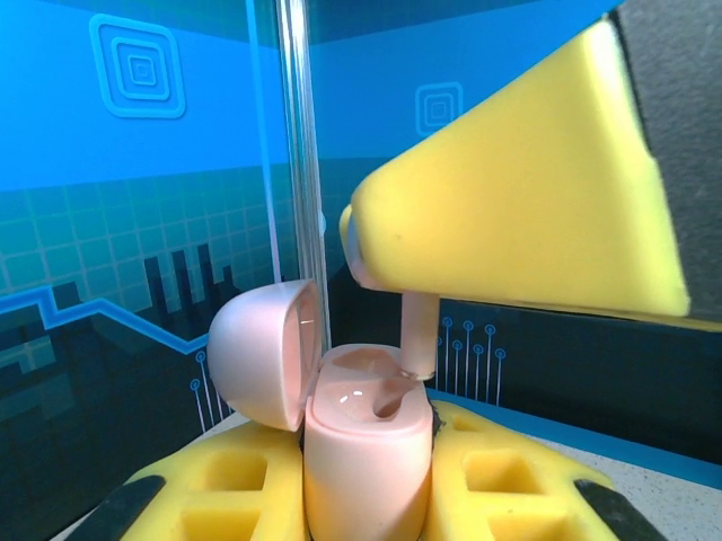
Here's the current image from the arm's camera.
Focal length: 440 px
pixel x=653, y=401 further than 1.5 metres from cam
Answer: no
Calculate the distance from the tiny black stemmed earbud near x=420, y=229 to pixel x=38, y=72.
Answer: I can't see the tiny black stemmed earbud here.
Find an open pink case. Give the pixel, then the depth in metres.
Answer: x=367, y=451, 0.061 metres
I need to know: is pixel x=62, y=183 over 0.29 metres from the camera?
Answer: yes
